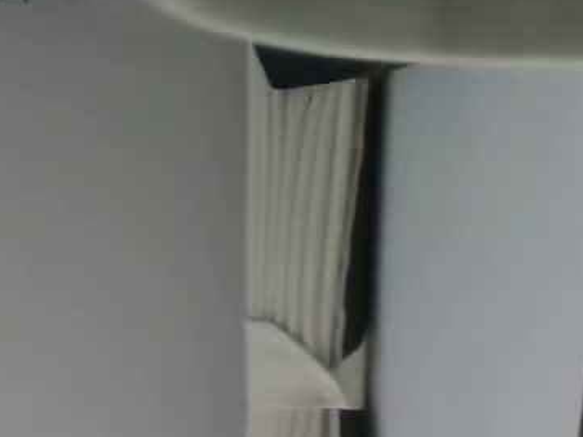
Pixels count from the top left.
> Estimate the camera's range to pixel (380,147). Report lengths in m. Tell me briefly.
Estimated at 1.17 m.
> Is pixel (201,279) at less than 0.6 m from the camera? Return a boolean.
false
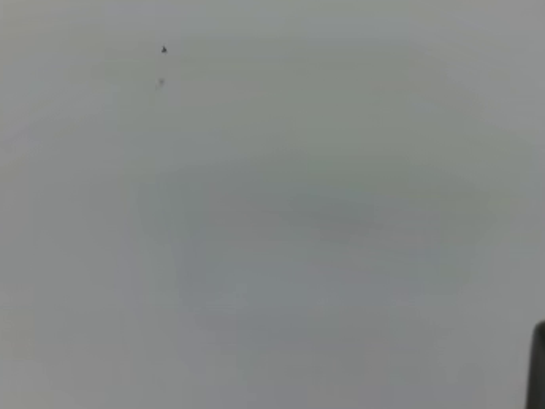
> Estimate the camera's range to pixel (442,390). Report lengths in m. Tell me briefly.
Estimated at 0.47 m.
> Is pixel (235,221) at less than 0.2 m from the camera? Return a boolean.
false
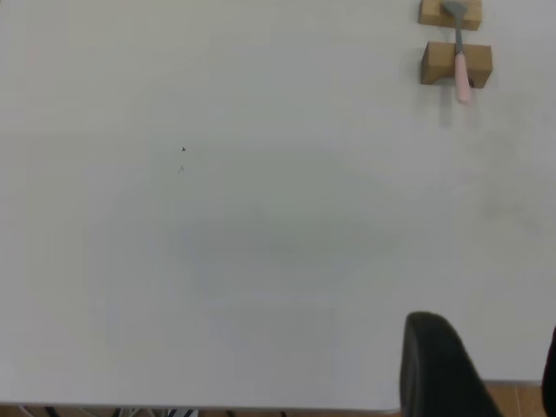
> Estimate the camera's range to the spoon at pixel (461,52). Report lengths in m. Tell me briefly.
Estimated at 0.55 m.
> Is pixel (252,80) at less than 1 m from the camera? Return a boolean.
true
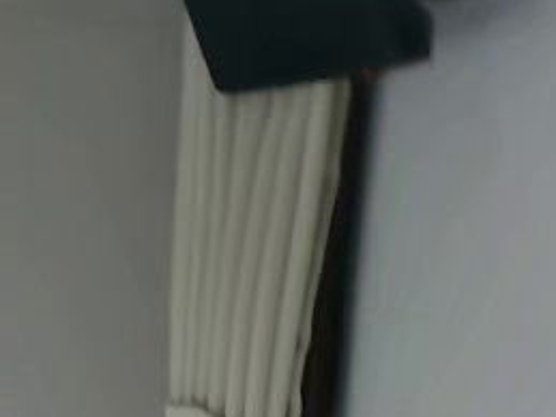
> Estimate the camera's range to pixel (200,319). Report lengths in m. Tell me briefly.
Estimated at 1.20 m.
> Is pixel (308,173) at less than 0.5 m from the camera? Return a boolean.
false
